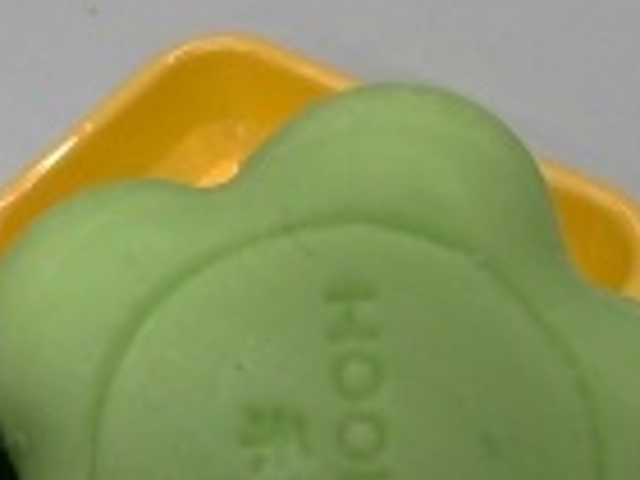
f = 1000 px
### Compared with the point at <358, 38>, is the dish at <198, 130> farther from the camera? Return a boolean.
false

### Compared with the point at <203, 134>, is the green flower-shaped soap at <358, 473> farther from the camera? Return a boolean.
false

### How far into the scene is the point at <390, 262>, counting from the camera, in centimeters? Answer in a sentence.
The point at <390, 262> is at a depth of 6.9 centimeters.

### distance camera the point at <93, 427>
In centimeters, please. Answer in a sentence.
The point at <93, 427> lies at roughly 6.8 centimeters from the camera.

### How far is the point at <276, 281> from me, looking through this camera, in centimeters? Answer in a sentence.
In this image, the depth of the point at <276, 281> is roughly 6.9 centimeters.

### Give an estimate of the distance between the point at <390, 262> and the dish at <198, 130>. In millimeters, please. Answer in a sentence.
Between the point at <390, 262> and the dish at <198, 130>, the distance is 189 millimeters.

